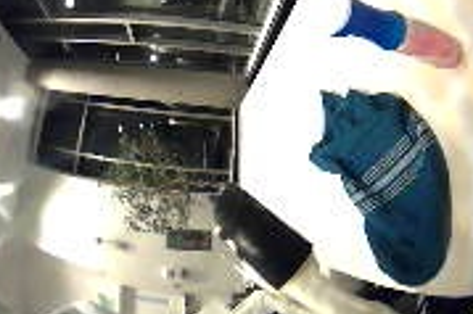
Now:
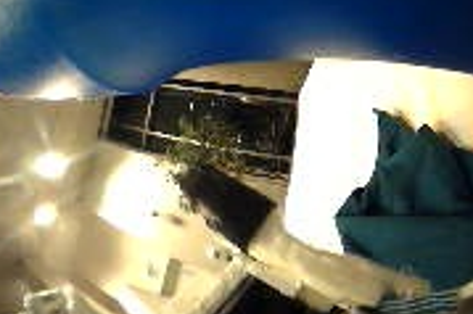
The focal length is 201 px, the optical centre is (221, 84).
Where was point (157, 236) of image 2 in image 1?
[103, 262]
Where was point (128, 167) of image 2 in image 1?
[65, 192]
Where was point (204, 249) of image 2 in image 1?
[160, 272]
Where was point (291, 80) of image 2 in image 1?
[224, 97]
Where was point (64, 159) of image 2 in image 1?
[2, 187]
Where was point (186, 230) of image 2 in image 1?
[136, 255]
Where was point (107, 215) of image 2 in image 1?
[47, 246]
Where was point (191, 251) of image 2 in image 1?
[144, 276]
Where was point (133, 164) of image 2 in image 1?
[68, 190]
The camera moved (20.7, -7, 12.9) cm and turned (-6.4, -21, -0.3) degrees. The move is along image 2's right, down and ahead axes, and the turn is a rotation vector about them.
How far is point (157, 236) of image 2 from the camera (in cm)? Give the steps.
In image 1: (103, 262)
Lens distortion: too large to triangulate
Depth ≈ 287.6 cm
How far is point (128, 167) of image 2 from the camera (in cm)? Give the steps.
In image 1: (65, 192)
Lens distortion: too large to triangulate
Depth ≈ 356.9 cm
